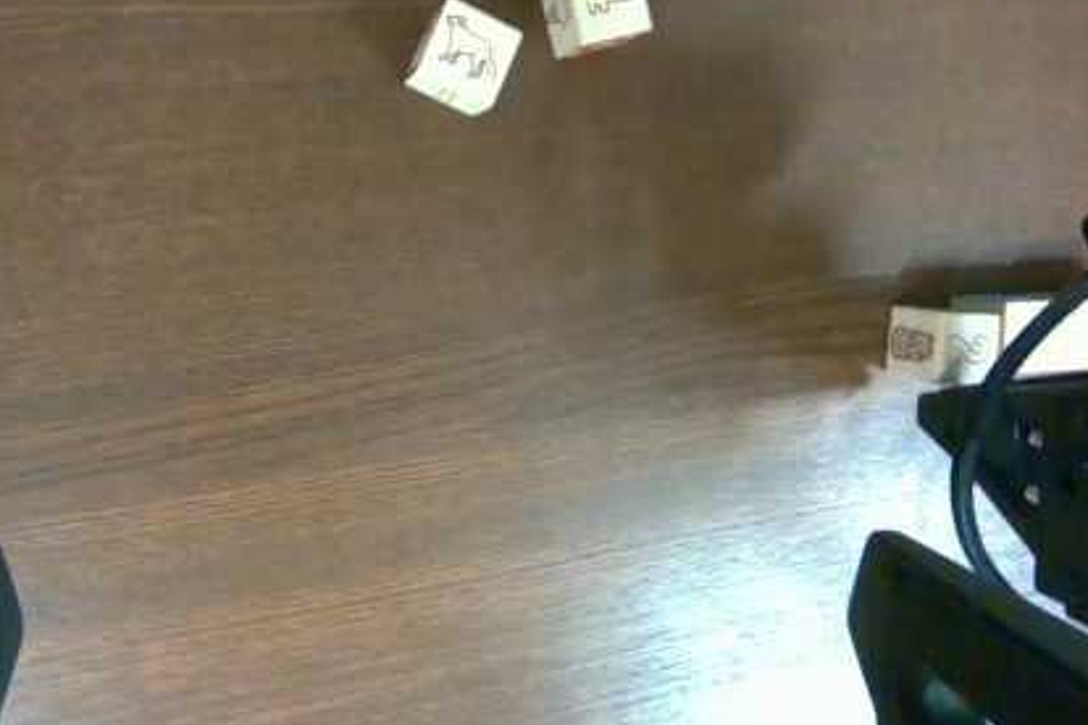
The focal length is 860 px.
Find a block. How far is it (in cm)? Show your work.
Location: (466, 53)
Opposite edges: (444, 100), (484, 15)
Size in the image = sqrt((484 - 444)^2 + (100 - 15)^2) = 94 px
Physical size ≈ 3.3 cm
Depth = focal length * physical size / size in the image = 860 * 3.3 / 94 = 30.2 cm
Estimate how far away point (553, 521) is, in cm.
35.4
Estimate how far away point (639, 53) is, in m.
0.349
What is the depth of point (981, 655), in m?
0.074
